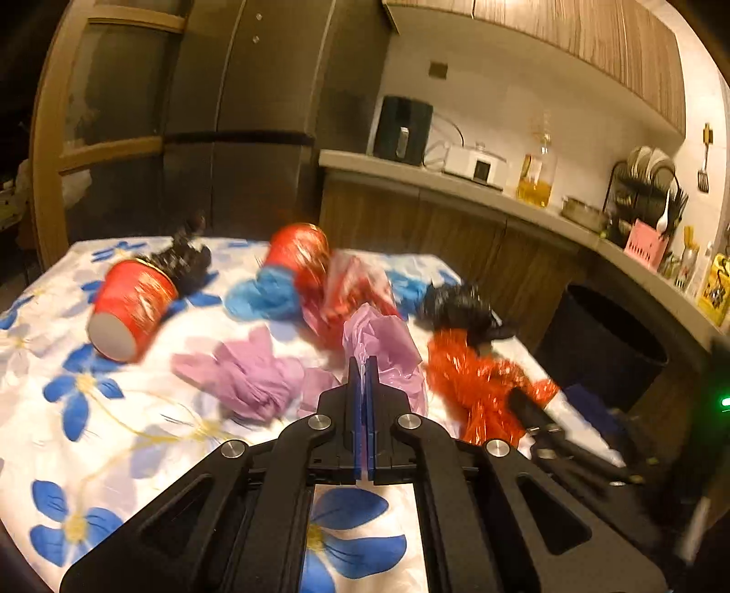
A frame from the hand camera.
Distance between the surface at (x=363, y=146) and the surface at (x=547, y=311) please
108.1 cm

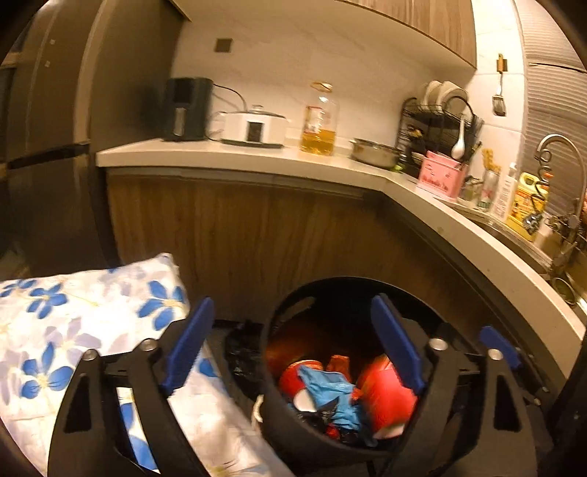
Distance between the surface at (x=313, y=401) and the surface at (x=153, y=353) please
27.3 cm

